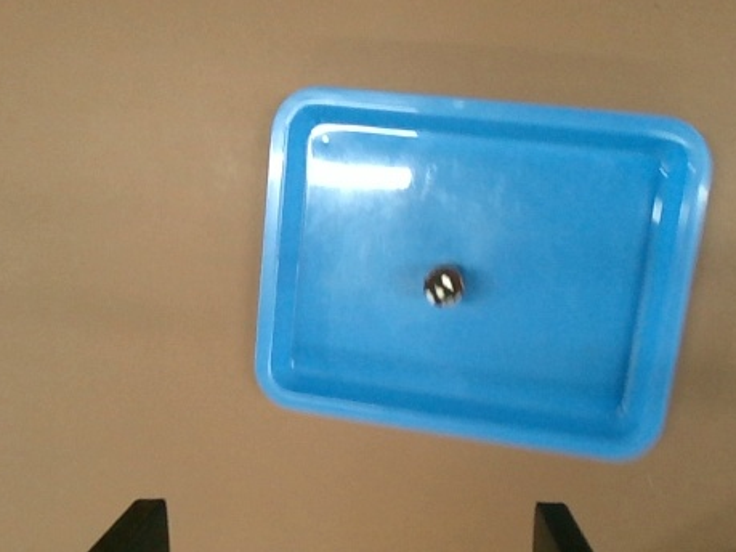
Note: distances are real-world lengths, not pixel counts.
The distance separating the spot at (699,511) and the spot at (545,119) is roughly 0.349 m.
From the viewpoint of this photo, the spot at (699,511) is 0.503 m away.
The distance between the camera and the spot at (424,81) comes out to 0.505 m.
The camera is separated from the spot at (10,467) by 0.619 m.
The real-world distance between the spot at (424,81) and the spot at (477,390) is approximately 0.260 m.
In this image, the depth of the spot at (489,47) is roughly 0.493 m.
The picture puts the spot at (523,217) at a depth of 0.502 m.
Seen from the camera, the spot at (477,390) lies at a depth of 0.525 m.
